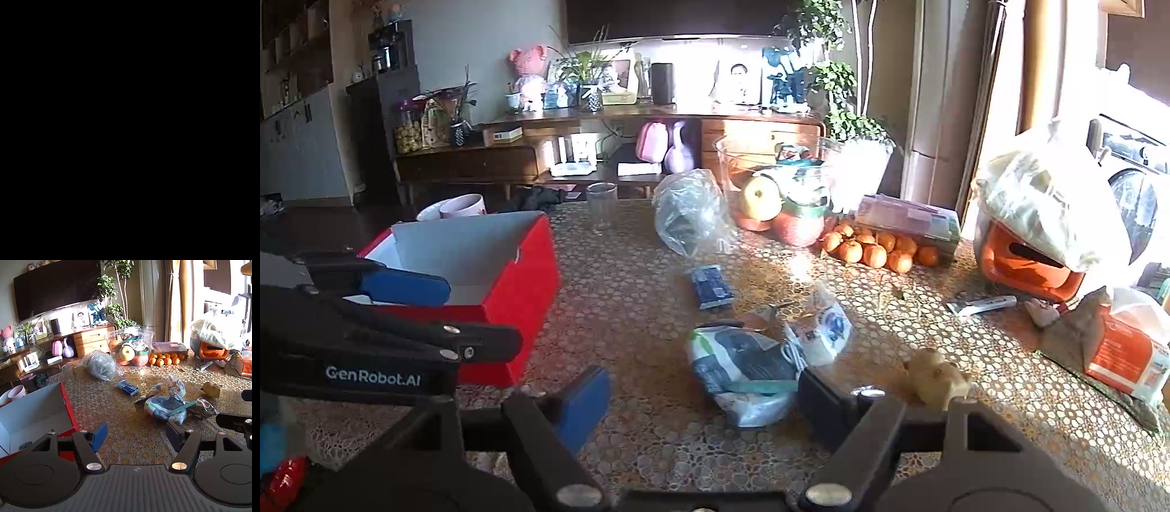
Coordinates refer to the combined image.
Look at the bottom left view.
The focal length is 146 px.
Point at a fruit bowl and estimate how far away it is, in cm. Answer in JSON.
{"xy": [130, 347], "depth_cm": 60.9}
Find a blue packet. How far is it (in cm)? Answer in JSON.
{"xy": [127, 388], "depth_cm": 52.0}
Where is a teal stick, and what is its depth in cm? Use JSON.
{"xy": [181, 408], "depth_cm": 37.4}
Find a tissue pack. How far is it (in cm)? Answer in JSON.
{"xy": [249, 367], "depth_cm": 51.7}
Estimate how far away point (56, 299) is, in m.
1.362
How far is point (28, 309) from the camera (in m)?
1.259
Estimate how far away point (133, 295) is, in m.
1.600
